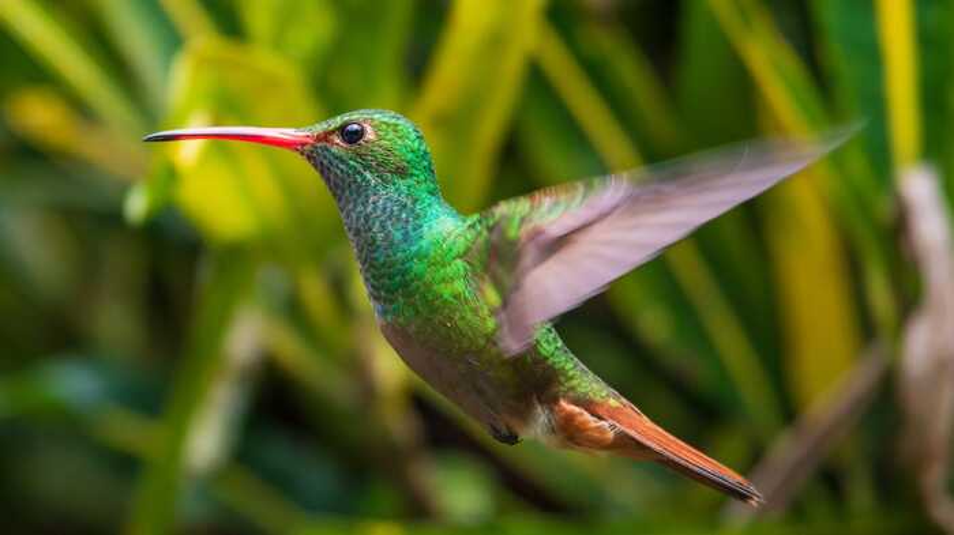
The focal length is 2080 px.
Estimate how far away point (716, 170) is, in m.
0.27
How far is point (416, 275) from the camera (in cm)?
29.3
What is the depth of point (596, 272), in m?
0.27
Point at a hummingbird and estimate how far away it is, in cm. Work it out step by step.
Position in the image: (519, 274)
Opposite edges: (149, 138), (759, 497)
Apparent size = √((759 - 149)² + (497 - 138)²) = 708 px
Actual size ≈ 9.8 cm
Depth = focal length × actual size / apparent size = 2080 × 9.8 / 708 = 28.8 cm
